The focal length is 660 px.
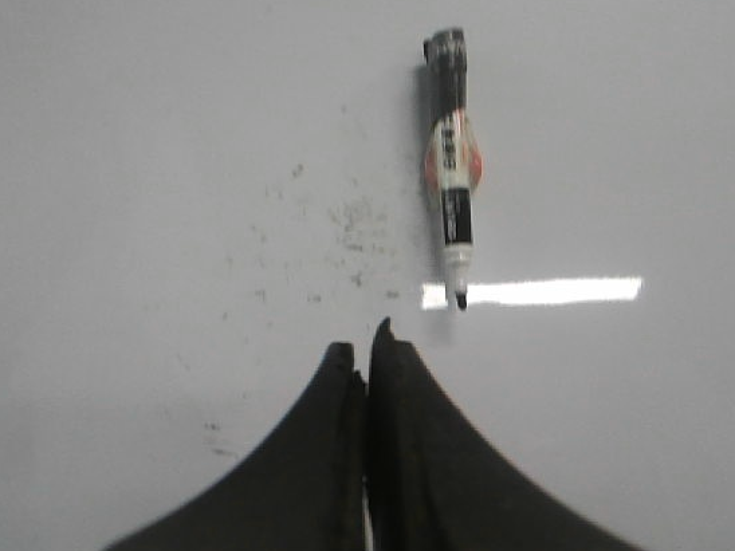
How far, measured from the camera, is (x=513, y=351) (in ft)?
1.11

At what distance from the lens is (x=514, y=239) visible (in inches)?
13.55

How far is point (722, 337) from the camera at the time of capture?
0.34m

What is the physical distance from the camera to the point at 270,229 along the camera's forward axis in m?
0.35

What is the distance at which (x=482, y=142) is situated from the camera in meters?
0.35

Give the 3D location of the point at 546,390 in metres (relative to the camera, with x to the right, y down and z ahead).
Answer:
(0.090, 0.058, 0.337)

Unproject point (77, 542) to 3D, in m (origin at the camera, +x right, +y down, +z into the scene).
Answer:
(-0.142, 0.130, 0.336)

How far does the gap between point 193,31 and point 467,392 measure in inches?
9.49

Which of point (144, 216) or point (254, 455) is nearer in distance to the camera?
point (254, 455)

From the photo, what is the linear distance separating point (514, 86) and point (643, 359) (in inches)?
6.17

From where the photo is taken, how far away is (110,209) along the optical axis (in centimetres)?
35.0

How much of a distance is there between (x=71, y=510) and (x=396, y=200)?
0.735ft

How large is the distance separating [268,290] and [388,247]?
0.217 ft

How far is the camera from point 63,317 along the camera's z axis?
345 mm

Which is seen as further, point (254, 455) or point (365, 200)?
point (365, 200)

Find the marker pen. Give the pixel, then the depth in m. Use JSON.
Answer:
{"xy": [449, 169], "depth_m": 0.322}

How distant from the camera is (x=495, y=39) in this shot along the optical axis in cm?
35.3

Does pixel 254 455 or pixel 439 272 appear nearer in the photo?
pixel 254 455
